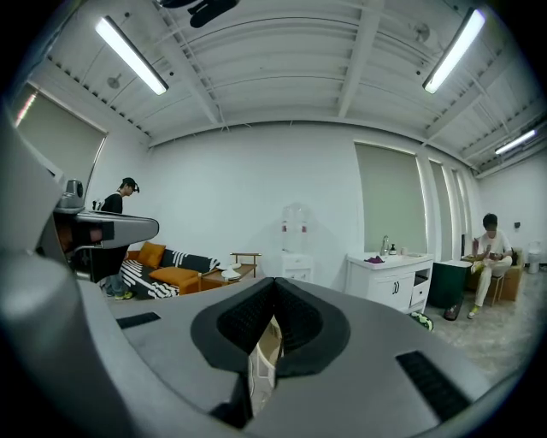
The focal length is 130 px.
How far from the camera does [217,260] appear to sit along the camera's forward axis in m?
1.58

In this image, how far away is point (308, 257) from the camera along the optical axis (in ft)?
3.67

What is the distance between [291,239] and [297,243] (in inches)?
2.98

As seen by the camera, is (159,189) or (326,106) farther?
(159,189)

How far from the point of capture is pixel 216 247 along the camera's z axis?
1637 mm

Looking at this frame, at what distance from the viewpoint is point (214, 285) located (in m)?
0.86

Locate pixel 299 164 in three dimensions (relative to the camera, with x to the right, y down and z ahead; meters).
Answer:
(0.339, -0.678, 1.669)

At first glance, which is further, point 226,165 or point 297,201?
point 226,165

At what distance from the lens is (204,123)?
1.80 metres

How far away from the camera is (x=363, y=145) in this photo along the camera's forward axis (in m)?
1.66

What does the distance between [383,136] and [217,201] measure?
9.393 feet

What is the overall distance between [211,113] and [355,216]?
2.50 m

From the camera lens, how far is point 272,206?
163.0 cm

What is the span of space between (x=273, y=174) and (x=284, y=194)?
0.31 meters

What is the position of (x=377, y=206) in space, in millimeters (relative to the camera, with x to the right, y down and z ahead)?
(1414, -112, 1504)

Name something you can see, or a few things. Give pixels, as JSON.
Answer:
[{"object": "table", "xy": [255, 369]}]

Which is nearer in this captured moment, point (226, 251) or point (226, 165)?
point (226, 251)

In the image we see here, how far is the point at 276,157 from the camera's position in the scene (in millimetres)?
1728
